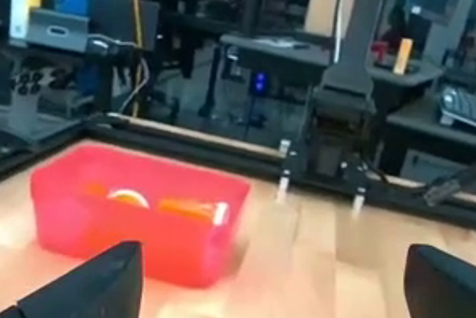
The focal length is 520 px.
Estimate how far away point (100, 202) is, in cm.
43.3
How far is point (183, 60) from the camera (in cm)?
339.0
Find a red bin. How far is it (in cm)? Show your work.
Location: (139, 220)
Edges: (31, 188), (237, 237)
Apparent span = √((237 - 31)² + (237 - 188)²) = 212 px
True span ≈ 18.0 cm
Distance from the camera = focal length × true span / apparent span = 520 × 18.0 / 212 = 44.2 cm
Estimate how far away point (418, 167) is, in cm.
109.3
